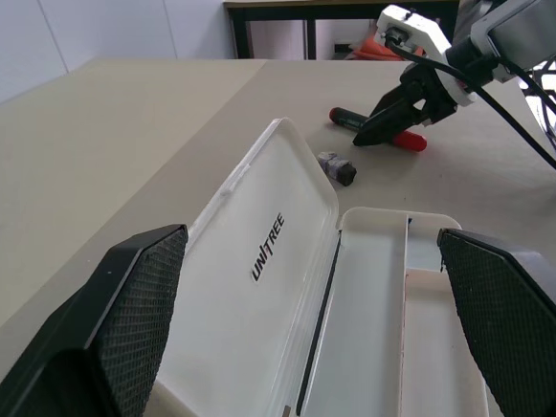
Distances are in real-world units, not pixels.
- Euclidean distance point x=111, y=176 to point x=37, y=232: 0.098 m
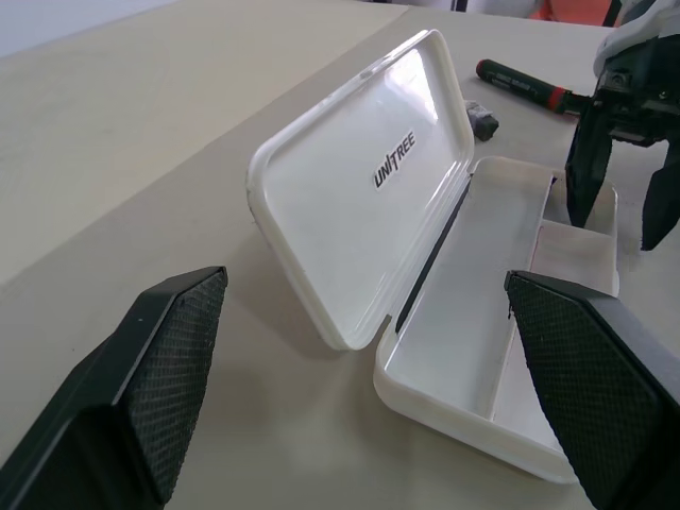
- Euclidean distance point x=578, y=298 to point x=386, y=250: 0.115 m
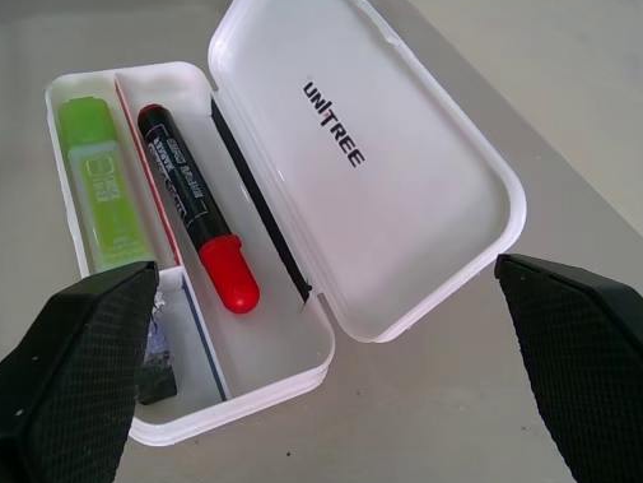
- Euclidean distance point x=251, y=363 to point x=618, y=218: 0.248 m
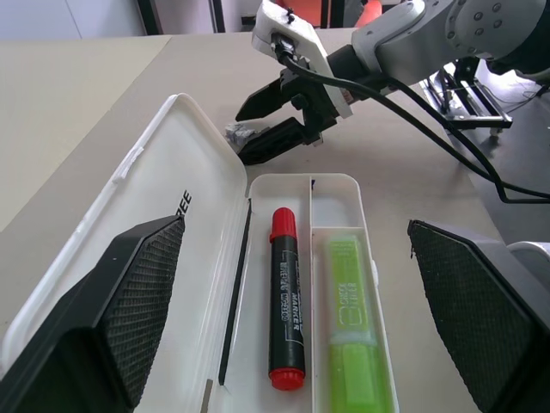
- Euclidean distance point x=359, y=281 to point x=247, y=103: 0.217 m
